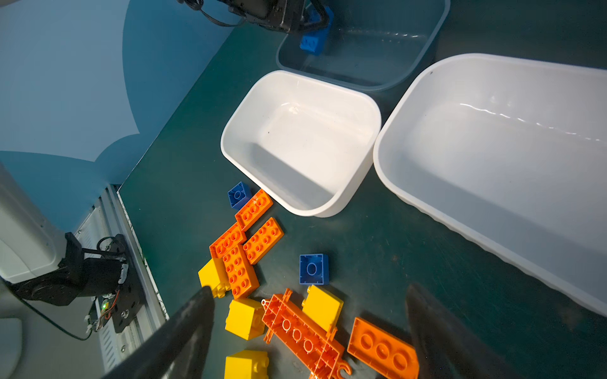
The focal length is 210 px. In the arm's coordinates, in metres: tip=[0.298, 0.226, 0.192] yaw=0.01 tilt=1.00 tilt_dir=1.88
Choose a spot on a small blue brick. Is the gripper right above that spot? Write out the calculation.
Small blue brick: at (313, 262)
Spot straight below the gripper: (369, 290)
Error right in the image ≈ -0.065 m
Error up in the image ≈ 0.030 m
Image right, in the arm's axes = (cos(yaw), sin(yaw)) = (cos(0.01), sin(0.01)) = (1.000, 0.010)
Image up, in the arm's axes = (-sin(yaw), cos(yaw)) = (-0.010, 1.000)
Move = error right * image right + error up * image up = -0.065 * (1.000, 0.010) + 0.030 * (-0.010, 1.000) = (-0.065, 0.029) m
Target = tip + move = (0.298, 0.226) + (-0.065, 0.029) = (0.233, 0.255) m
Length of the move = sqrt((-0.065)^2 + 0.029^2) = 0.071 m
Lined up (within 0.02 m)? 0.071 >= 0.02, so no
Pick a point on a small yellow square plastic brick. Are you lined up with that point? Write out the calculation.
Small yellow square plastic brick: at (321, 305)
Spot straight below the gripper: (369, 290)
Error right in the image ≈ -0.054 m
Error up in the image ≈ -0.014 m
Image right, in the arm's axes = (cos(yaw), sin(yaw)) = (cos(0.01), sin(0.01)) = (1.000, 0.010)
Image up, in the arm's axes = (-sin(yaw), cos(yaw)) = (-0.010, 1.000)
Move = error right * image right + error up * image up = -0.054 * (1.000, 0.010) + (-0.014) * (-0.010, 1.000) = (-0.054, -0.015) m
Target = tip + move = (0.298, 0.226) + (-0.054, -0.015) = (0.244, 0.211) m
Length of the move = sqrt((-0.054)^2 + (-0.015)^2) = 0.056 m
Lined up (within 0.02 m)? 0.056 >= 0.02, so no
